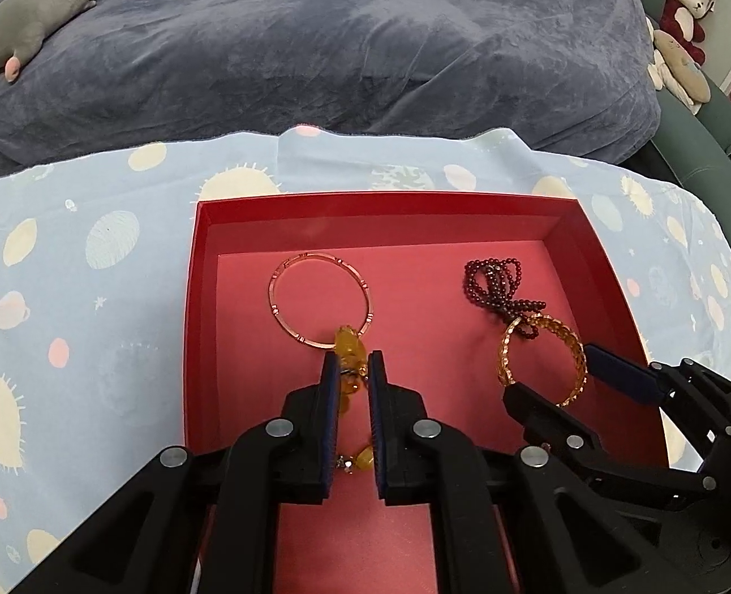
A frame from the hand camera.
Which of point [605, 29] and point [167, 395] is at the greater distance from the camera?

point [605, 29]

Which of point [454, 158] and point [622, 180] is at the greater distance from the camera?

point [622, 180]

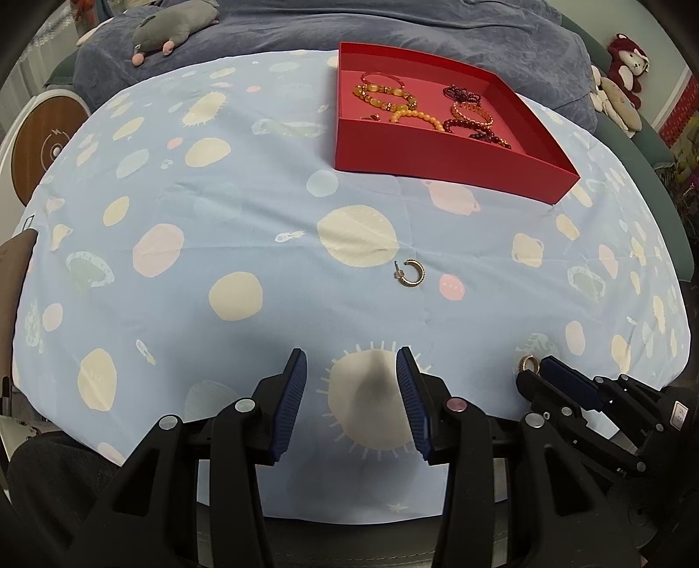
Which of point [150, 267] and point [235, 102] is at the greater distance from the camera?

point [235, 102]

Which of point [215, 264] and point [401, 367] is at the greater distance from the camera?

point [215, 264]

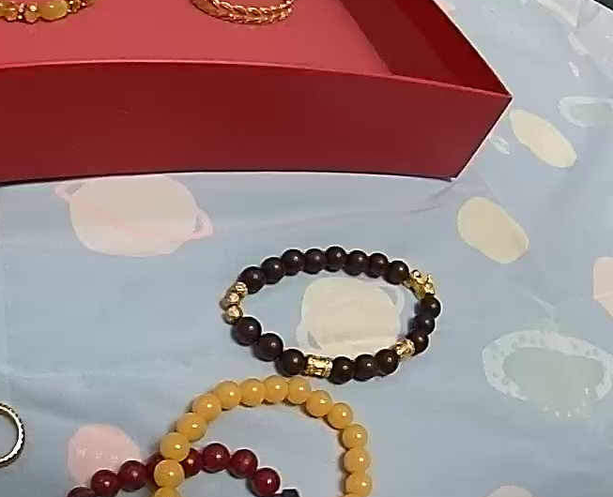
Which of point [43, 262] and point [431, 265] is at the greater distance from the camera?

point [431, 265]

